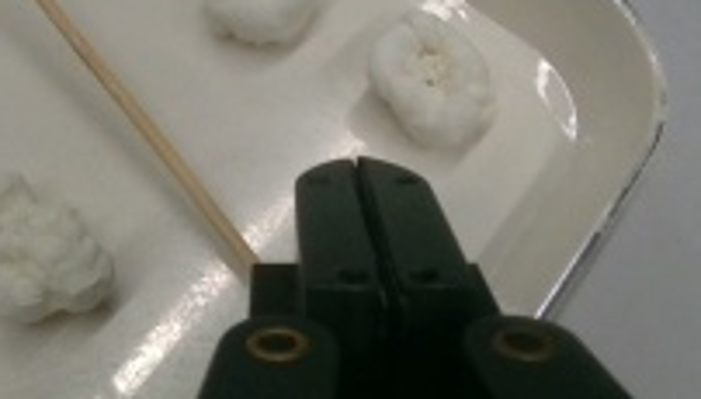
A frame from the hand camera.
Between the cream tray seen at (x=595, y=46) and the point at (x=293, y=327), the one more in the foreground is the point at (x=293, y=327).
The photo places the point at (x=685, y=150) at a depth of 155mm.
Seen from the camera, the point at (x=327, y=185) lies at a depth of 96mm.
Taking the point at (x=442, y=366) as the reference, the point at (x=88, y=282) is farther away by 38mm.
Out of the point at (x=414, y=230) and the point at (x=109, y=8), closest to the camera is the point at (x=414, y=230).
